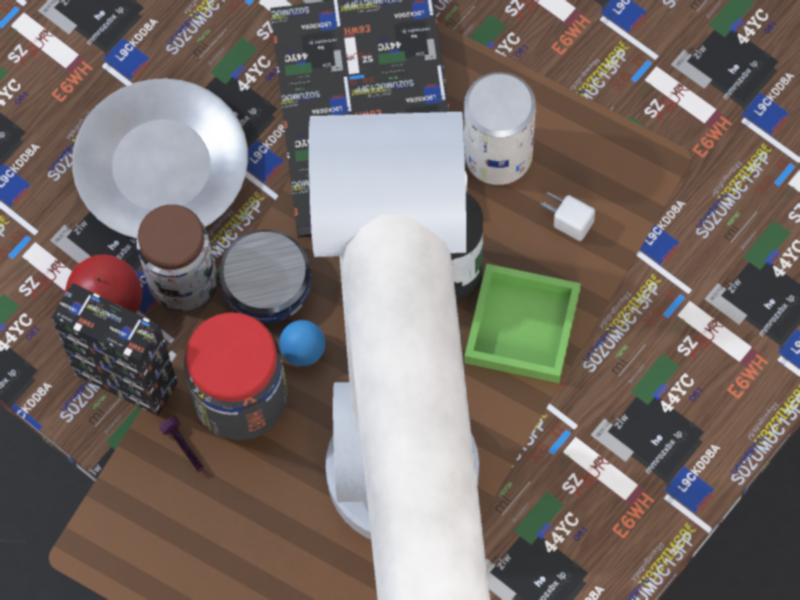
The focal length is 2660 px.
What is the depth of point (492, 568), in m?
2.44
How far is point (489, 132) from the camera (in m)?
2.46
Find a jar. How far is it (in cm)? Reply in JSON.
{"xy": [235, 376], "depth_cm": 237.8}
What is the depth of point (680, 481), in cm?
246.4
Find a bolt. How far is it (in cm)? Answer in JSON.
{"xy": [172, 430], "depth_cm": 247.7}
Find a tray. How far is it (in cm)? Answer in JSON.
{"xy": [522, 323], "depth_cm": 251.7}
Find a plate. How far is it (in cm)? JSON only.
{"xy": [159, 154], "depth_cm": 258.5}
